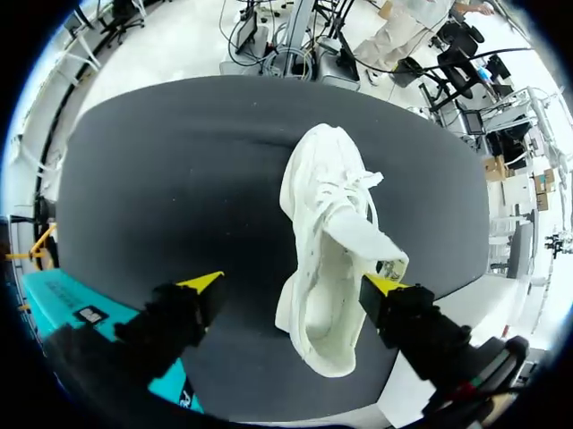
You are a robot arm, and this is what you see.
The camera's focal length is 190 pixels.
Pixel x=183, y=336 sits 0.05 m from the camera.
Pixel x=384, y=240 appears at a camera distance of 0.10 m.
The distance from pixel x=209, y=128 to pixel x=354, y=226 is 0.24 m.
From where the picture was taken, pixel x=334, y=348 is about 0.15 m away.
The camera sees pixel x=271, y=53 at a depth of 0.72 m.
The z-distance from the camera to pixel x=354, y=226 is 0.12 m.
